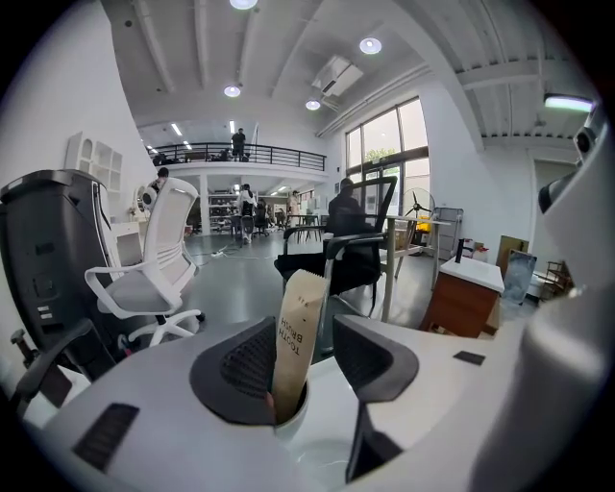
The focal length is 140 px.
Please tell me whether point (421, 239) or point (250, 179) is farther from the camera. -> point (250, 179)
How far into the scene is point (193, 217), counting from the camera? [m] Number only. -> 5.00
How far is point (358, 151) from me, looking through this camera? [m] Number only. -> 4.63
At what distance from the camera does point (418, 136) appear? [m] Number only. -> 2.67
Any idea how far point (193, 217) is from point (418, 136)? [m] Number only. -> 8.00
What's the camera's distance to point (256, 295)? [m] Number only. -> 1.30
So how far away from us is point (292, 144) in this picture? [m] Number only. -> 5.32
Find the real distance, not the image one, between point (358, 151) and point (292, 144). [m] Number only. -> 2.70
